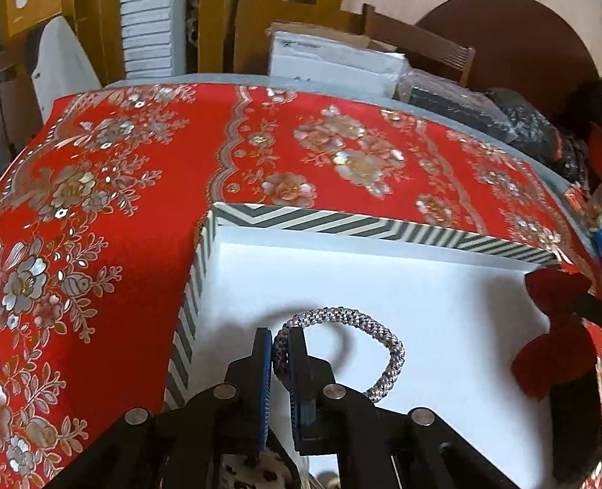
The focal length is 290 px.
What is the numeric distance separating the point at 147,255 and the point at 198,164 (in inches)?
4.18

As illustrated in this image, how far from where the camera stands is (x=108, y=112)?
29.4 cm

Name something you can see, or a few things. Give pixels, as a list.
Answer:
- silver beaded bracelet (373, 322)
- bow (559, 326)

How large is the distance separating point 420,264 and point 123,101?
1.358 feet

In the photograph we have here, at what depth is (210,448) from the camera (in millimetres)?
53

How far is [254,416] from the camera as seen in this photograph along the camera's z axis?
69 mm

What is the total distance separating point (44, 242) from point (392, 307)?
0.271 m

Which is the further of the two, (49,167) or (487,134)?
(487,134)

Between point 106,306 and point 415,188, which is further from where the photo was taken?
point 415,188

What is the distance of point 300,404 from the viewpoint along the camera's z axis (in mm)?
73

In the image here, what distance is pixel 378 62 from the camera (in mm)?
458

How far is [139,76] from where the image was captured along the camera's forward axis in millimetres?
766

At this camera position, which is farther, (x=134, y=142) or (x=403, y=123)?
(x=403, y=123)

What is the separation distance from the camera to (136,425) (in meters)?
0.056

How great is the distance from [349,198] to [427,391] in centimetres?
16.8

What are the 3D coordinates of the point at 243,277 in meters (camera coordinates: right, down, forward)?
(-0.035, 0.020, 0.173)

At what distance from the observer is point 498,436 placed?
130 millimetres

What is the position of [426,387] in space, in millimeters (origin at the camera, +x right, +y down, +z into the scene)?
(79, 86, 149)
